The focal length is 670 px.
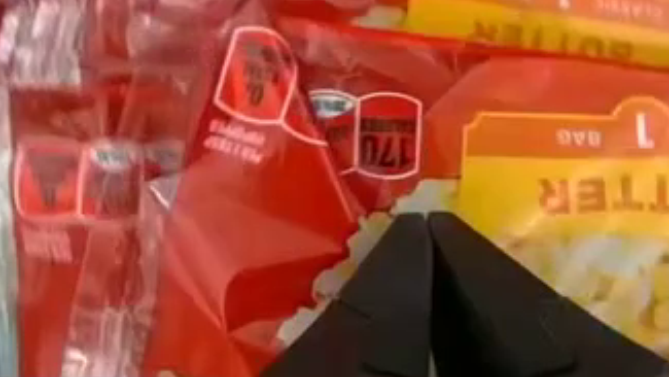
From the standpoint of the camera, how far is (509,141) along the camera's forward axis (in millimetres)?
111

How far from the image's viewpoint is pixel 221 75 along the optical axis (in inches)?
4.32

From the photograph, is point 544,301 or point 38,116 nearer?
point 544,301

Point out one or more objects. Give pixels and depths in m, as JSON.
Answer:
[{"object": "topmost bag", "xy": [667, 217], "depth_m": 0.115}, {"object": "stacked popcorn bags", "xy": [525, 21], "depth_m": 0.126}]

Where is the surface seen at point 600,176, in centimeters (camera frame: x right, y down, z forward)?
(4.6, -0.2, 11.3)

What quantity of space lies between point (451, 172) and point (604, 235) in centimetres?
2.9

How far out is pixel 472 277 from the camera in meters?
0.08

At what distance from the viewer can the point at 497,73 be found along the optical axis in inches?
4.41

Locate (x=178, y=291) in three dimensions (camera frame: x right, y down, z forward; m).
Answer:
(-0.025, 0.016, 0.111)

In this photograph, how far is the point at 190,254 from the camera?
0.11 metres

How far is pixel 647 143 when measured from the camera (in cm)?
11.4

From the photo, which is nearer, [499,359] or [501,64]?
[499,359]

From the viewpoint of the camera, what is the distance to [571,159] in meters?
0.11

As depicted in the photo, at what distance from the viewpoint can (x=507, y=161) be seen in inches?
4.38

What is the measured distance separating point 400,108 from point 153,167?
4.4cm

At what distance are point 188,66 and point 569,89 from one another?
0.07 m

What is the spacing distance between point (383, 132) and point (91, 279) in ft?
0.18
